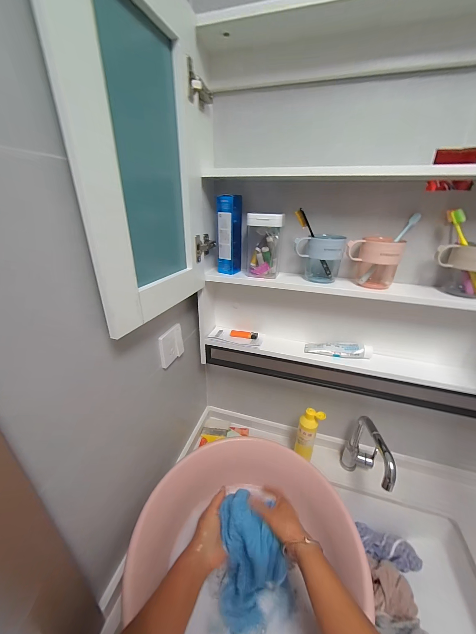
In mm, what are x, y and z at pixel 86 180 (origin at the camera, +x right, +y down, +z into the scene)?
(-182, -165, 289)

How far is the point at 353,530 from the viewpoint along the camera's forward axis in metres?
0.468

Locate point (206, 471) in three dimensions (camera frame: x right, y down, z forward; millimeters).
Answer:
(-76, 380, 590)

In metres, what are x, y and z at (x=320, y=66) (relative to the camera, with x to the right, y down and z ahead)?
(0.175, -0.532, 0.509)

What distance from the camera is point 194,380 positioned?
0.793 metres

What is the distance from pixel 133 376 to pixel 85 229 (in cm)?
29.3

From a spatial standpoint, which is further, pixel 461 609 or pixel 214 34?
pixel 461 609

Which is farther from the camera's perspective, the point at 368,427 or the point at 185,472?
the point at 368,427

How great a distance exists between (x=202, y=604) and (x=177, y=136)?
902mm

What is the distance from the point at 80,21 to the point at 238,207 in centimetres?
36.3

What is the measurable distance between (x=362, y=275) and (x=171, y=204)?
45.0 centimetres

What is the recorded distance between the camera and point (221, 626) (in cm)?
43.2

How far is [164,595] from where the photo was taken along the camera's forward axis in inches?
14.26

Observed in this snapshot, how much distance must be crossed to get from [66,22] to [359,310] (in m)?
0.789

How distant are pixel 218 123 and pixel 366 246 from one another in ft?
1.433

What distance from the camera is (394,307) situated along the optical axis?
0.707 metres

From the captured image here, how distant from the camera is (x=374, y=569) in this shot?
2.038ft

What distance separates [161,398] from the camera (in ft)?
1.972

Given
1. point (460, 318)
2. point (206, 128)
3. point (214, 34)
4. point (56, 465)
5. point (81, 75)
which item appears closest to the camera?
point (81, 75)

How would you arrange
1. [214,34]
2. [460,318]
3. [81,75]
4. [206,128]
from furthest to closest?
[460,318], [206,128], [214,34], [81,75]

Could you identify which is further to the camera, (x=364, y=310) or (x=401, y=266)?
(x=364, y=310)

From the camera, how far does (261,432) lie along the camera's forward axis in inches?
34.86

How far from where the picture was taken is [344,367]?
631 millimetres
